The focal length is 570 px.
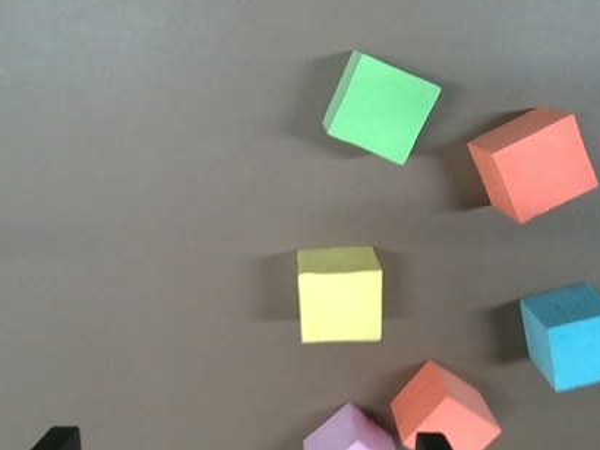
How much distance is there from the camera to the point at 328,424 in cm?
53.6

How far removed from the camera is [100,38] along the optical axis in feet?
1.444

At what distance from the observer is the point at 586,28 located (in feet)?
1.468

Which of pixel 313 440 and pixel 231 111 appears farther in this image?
pixel 313 440

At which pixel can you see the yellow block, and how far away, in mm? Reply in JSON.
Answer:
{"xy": [338, 294], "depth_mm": 441}

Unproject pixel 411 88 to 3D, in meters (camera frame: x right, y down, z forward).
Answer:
(0.077, -0.095, 0.400)

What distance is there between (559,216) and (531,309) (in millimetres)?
83

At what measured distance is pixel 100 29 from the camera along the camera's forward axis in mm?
438

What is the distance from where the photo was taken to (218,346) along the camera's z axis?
20.42 inches

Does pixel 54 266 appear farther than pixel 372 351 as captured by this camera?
No

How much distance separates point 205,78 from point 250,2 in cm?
6.7

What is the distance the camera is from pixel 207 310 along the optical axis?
50.8cm

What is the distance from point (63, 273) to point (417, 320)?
1.051ft

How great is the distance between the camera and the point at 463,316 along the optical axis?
1.693 feet

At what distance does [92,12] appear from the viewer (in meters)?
0.435

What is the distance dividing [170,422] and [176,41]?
0.351 metres

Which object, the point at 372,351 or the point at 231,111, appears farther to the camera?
the point at 372,351

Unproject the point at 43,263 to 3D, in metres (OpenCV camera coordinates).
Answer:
(-0.227, 0.034, 0.491)
